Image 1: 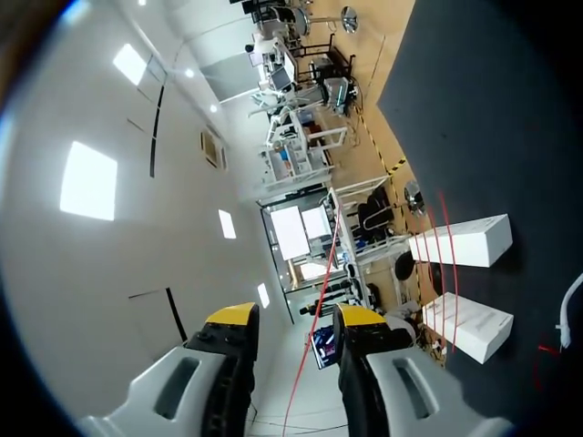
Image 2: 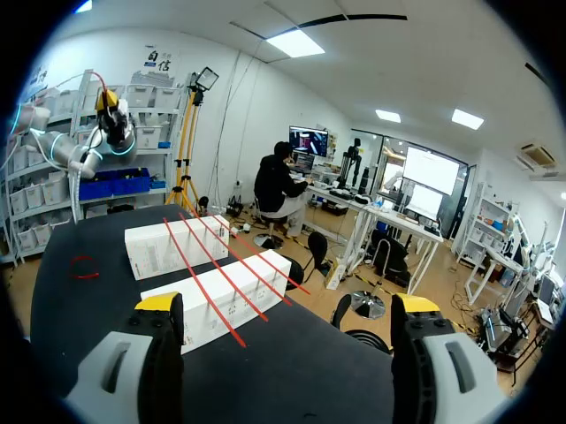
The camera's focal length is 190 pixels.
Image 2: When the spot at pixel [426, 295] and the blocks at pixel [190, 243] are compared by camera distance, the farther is the spot at pixel [426, 295].
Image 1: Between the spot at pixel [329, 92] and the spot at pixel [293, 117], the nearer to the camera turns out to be the spot at pixel [329, 92].
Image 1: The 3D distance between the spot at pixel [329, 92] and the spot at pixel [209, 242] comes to 2.83 m.
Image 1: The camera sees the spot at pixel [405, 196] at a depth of 1.75 m.
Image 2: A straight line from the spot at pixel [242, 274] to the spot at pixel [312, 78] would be 3.78 m long.
